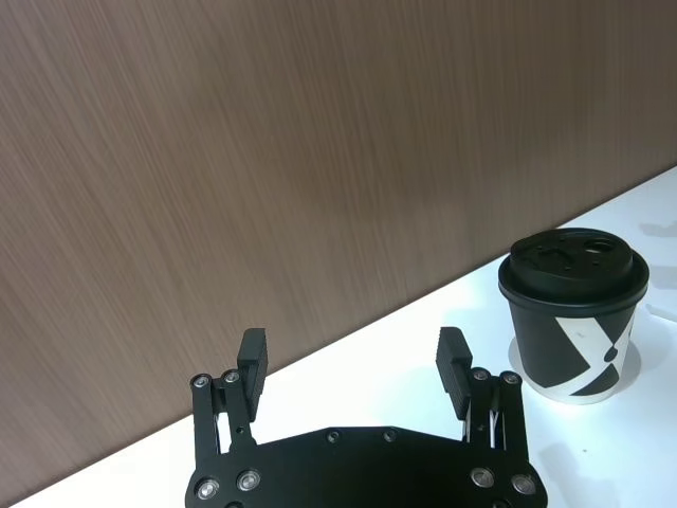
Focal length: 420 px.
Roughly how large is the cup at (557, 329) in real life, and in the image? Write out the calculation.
Real span ~ 12.2 cm
Edge pixels: (539, 391), (588, 229)
Span in the image = sqrt((588 - 539)**2 + (391 - 229)**2) = 169 px
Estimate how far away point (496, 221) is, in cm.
49.2
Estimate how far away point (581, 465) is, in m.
0.26
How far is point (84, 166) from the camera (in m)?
0.30
